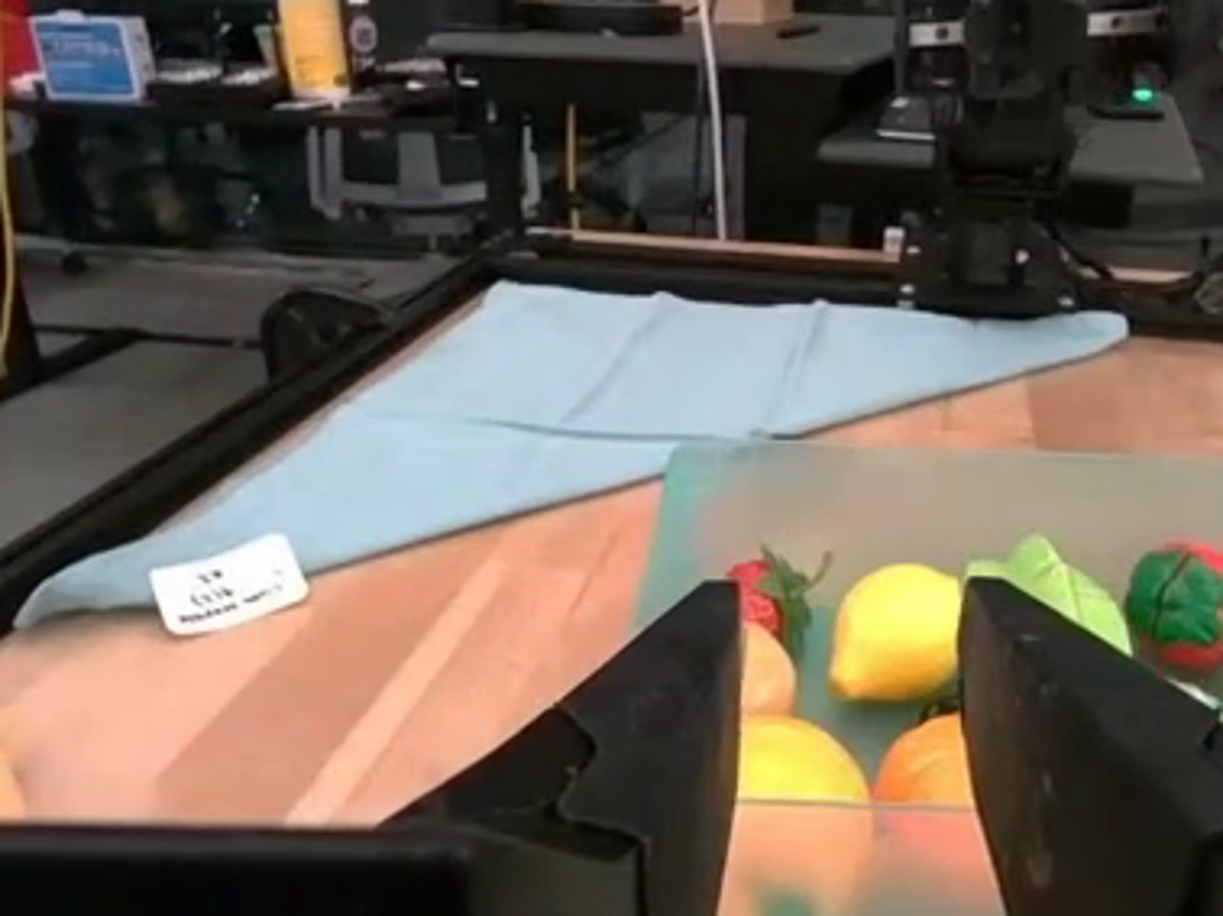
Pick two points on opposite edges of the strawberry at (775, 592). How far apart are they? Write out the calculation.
Physical size ~ 2.9 cm
Edge pixels: (730, 577), (807, 603)
Apparent size = sqrt((807 - 730)**2 + (603 - 577)**2) = 81 px
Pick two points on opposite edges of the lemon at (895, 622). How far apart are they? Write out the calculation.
Physical size ~ 4.7 cm
Edge pixels: (891, 702), (899, 563)
Apparent size = sqrt((899 - 891)**2 + (702 - 563)**2) = 139 px
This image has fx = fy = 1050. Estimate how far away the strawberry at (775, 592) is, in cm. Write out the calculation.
Depth = focal length * physical size / apparent size = 1050 * 2.9 / 81 = 37.6 cm
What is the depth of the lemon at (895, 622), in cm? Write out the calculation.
Depth = focal length * physical size / apparent size = 1050 * 4.7 / 139 = 35.5 cm
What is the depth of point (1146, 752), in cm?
6.8
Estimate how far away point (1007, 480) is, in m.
0.388
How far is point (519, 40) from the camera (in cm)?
111.9
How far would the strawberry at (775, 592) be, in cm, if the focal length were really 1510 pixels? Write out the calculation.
Depth = focal length * physical size / apparent size = 1510 * 2.9 / 81 = 54.1 cm
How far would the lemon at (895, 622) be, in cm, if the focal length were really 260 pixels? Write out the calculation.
Depth = focal length * physical size / apparent size = 260 * 4.7 / 139 = 8.8 cm
